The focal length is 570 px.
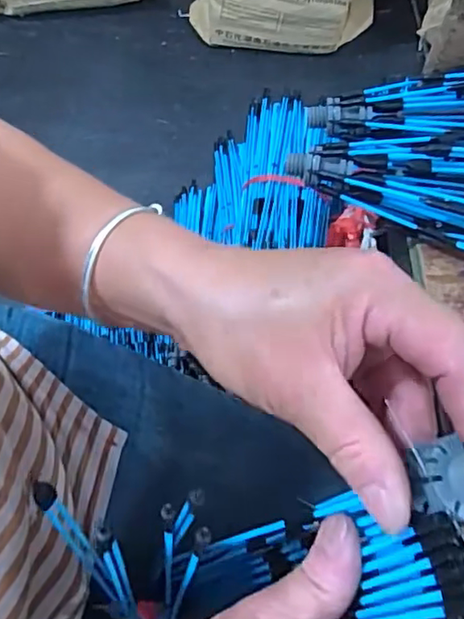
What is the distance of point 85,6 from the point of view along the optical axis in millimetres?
1539

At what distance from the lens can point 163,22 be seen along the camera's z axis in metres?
1.52

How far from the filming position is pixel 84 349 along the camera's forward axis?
443 mm

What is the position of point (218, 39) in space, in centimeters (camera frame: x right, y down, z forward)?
(-4.1, -76.2, 144.1)

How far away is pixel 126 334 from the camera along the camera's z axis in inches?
19.02

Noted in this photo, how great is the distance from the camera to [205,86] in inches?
57.91

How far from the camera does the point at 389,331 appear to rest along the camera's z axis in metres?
0.19

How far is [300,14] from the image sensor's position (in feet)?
4.29

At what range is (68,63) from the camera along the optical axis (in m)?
1.59

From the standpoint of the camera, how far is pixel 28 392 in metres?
0.40

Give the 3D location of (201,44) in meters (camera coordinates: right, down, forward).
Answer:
(-0.091, -0.772, 1.492)
